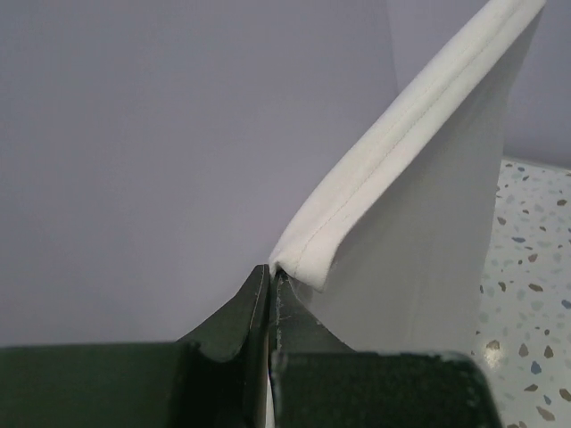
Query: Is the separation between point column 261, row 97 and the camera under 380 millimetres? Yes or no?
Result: no
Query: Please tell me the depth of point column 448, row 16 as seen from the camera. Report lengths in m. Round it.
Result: 0.72 metres
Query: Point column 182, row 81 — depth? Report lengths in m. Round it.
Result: 0.52 metres
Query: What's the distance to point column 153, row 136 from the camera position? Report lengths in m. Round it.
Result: 0.52 metres
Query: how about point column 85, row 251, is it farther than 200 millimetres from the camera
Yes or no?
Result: yes
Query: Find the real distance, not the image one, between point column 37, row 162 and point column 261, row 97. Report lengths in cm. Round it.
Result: 36 centimetres
